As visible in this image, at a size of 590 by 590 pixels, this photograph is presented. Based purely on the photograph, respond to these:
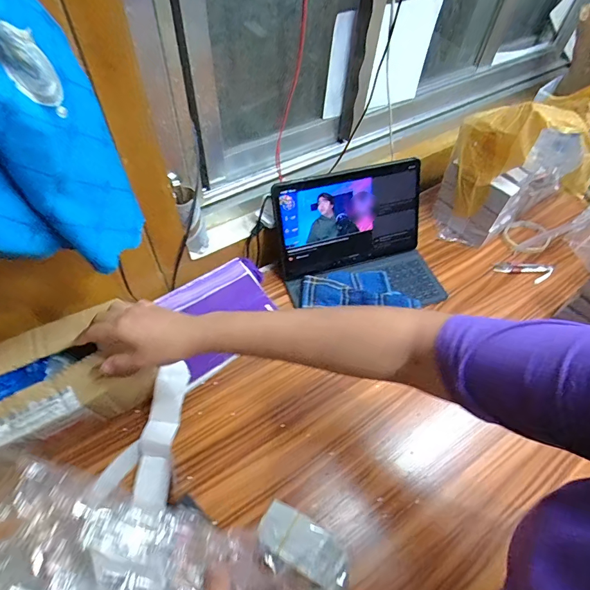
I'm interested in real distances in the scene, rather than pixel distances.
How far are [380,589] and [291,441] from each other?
0.193 metres

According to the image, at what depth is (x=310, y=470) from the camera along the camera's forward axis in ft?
1.695

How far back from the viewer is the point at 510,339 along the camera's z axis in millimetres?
288

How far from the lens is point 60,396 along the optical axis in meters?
0.449

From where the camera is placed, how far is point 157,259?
0.584m

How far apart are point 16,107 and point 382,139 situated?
645mm

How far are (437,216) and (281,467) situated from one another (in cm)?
58.0

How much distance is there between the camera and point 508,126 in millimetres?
603

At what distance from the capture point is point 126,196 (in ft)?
1.154

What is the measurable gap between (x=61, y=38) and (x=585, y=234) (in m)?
0.809

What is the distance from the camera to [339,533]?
0.477m

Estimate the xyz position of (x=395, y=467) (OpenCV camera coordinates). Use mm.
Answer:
(136, 234, 526)

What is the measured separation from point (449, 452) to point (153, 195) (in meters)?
0.524

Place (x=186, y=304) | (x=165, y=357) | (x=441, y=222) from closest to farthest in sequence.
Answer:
(x=165, y=357), (x=186, y=304), (x=441, y=222)

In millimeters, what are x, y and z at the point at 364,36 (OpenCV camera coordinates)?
(109, -408, 612)

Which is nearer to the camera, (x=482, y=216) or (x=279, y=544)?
(x=279, y=544)

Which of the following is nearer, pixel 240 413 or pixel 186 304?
pixel 240 413

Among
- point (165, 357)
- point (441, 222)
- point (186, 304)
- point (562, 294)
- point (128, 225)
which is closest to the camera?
point (128, 225)

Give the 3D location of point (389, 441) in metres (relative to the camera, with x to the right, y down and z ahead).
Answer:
(0.131, 0.204, 0.541)

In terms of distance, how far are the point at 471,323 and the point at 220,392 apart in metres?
0.375

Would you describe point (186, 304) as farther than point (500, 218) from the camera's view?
No

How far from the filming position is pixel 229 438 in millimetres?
535

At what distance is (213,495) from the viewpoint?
0.492 m
